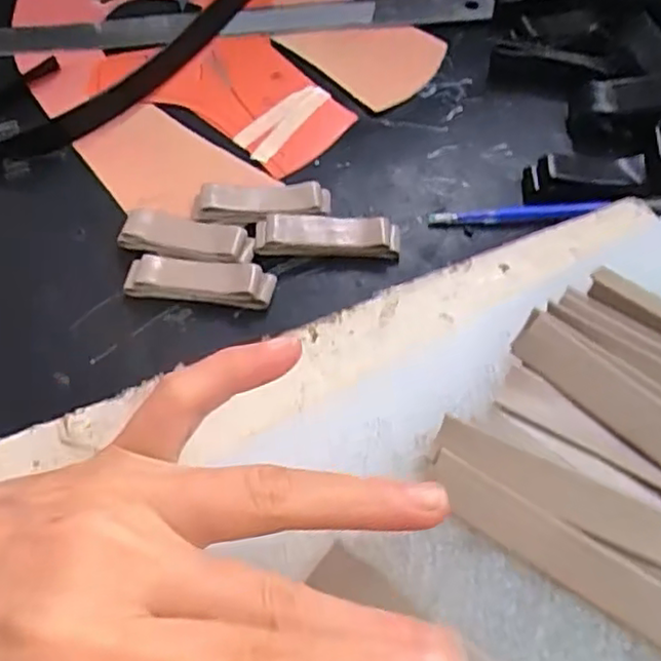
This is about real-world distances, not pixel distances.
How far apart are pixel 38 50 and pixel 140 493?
337mm

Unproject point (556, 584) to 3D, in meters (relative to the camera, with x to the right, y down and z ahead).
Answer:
(0.064, 0.072, 0.195)

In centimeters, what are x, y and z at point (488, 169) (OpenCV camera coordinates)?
(8.0, -8.1, 34.8)

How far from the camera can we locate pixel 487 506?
20.4cm

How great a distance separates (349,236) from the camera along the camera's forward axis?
1.025 ft

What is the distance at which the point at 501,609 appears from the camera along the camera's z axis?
0.192m

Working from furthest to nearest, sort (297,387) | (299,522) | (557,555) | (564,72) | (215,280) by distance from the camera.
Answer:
(564,72), (215,280), (297,387), (557,555), (299,522)

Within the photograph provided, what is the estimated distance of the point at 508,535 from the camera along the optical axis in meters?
0.201

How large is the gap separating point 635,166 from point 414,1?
181mm

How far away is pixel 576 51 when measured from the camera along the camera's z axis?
1.239 feet

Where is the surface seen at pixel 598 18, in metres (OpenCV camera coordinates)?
(0.151, -0.175, 0.386)

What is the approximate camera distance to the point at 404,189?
1.121 feet

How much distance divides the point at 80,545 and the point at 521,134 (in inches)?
11.81

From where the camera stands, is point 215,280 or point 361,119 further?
point 361,119

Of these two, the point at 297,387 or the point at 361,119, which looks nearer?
the point at 297,387

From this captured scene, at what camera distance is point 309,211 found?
32.0 cm

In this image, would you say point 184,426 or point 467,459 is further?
point 467,459

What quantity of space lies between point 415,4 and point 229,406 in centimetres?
29.4

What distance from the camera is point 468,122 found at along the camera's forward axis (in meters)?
0.365

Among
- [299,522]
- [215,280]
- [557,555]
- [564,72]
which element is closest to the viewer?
[299,522]

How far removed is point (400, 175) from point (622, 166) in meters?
0.105

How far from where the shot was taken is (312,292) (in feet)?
1.021

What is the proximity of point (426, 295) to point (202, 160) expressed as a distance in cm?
14.7
